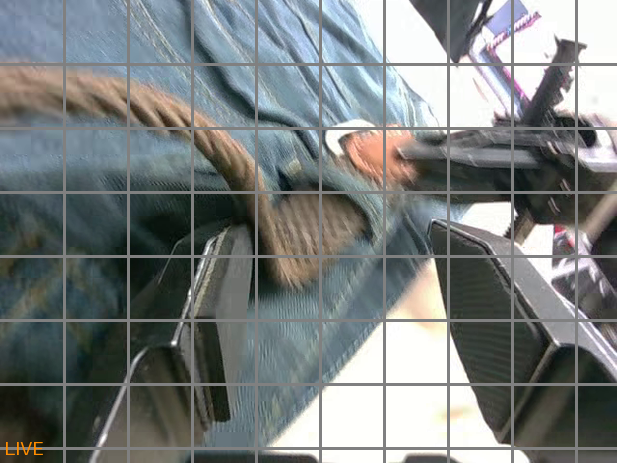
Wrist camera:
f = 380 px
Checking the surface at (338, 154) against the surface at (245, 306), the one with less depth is the surface at (245, 306).
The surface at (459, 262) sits 8.6 centimeters from the camera.
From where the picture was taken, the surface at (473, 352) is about 7.9 centimeters away.
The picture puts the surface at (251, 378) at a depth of 10.6 centimeters.
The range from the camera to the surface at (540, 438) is 6.5 centimeters.
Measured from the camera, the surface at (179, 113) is 7.5 centimeters away.
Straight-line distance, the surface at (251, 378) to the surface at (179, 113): 7.2 centimeters.
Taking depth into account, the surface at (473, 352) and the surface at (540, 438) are 1.9 centimeters apart.
